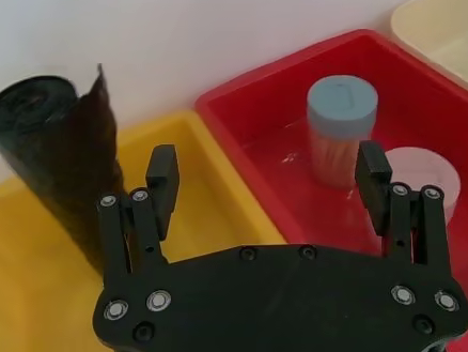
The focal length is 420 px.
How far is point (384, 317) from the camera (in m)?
0.097
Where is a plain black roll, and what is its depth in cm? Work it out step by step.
Location: (56, 136)
Opposite edges: (35, 194), (116, 127)
Apparent size = sqrt((116 - 35)^2 + (194 - 127)^2) = 105 px
Real size ≈ 5.3 cm
Depth = focal length * real size / apparent size = 420 * 5.3 / 105 = 21.2 cm
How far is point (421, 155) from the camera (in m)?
0.263
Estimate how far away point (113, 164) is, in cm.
23.7
